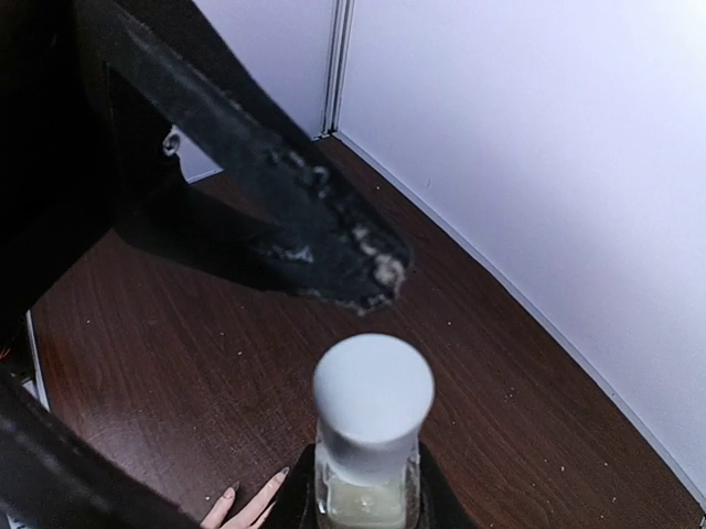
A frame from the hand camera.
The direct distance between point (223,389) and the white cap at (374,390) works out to 45 centimeters.
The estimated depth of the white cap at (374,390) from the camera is 4 centimeters.
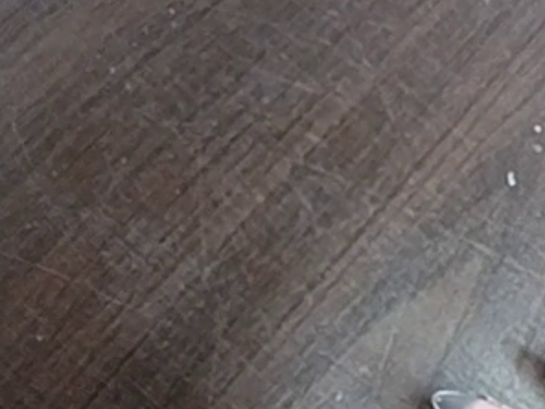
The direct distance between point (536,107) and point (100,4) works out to 14 centimeters.
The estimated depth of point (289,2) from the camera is 17 centimeters.
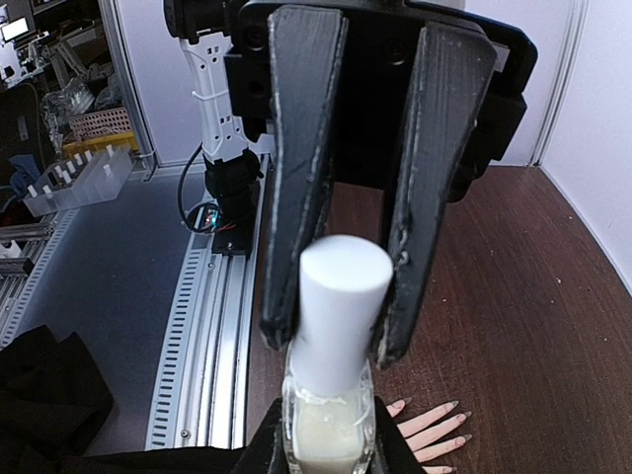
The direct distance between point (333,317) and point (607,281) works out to 70 centimeters.
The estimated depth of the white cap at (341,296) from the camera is 5 centimeters.
